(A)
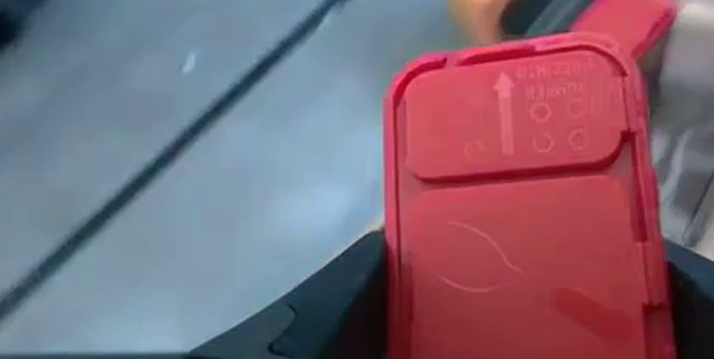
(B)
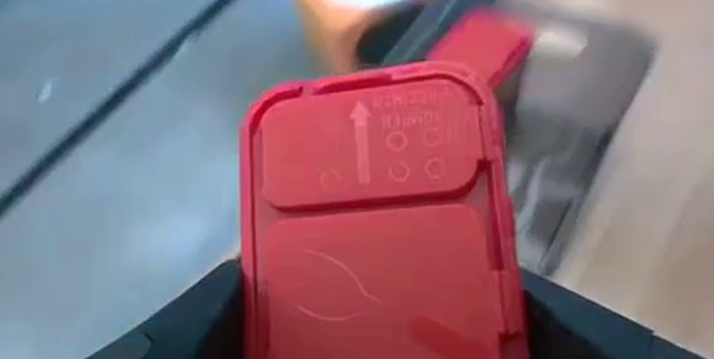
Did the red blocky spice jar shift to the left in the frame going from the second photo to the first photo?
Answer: no
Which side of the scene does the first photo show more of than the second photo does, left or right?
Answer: left
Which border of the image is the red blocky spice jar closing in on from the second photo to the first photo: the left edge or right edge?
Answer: right edge
